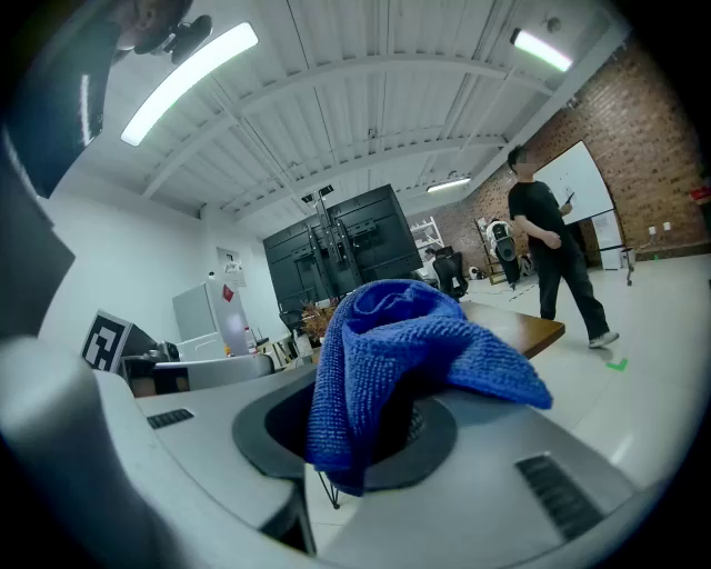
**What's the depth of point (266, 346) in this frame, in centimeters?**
200.0

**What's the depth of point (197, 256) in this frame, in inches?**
69.6

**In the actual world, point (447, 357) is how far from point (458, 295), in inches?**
110.9

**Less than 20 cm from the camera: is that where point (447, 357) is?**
Yes.

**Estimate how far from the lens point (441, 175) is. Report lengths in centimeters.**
321.0

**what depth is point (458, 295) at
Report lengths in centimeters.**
238.5

